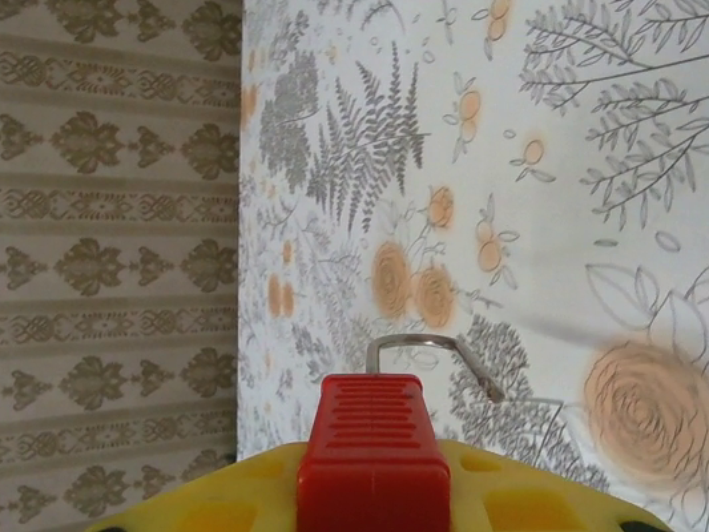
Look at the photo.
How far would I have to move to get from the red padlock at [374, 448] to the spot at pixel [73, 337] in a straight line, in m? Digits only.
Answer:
0.634
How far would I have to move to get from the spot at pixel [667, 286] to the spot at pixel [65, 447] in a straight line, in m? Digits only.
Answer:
0.684
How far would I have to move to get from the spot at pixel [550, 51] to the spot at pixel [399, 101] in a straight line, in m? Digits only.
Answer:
0.099
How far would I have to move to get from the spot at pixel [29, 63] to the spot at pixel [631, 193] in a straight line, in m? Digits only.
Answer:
0.620
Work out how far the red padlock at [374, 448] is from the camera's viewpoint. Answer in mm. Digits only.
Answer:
73
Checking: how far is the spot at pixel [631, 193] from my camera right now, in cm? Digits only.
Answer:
14.2
